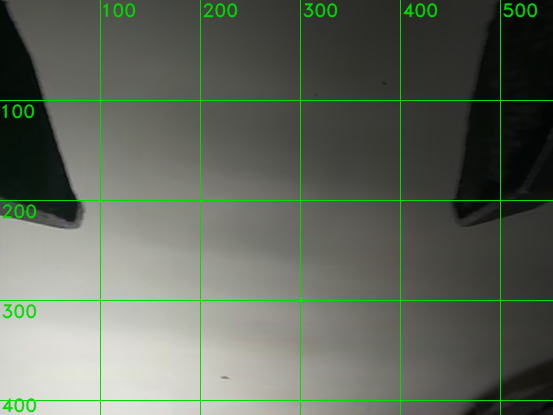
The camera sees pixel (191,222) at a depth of 15.4 cm.
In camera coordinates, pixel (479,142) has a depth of 8.4 cm.
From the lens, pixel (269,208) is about 15.3 cm away.
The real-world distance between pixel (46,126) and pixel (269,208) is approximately 7.1 cm.
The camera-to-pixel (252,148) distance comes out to 14.4 cm.
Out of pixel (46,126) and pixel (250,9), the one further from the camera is pixel (250,9).
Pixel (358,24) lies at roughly 12.9 cm from the camera.
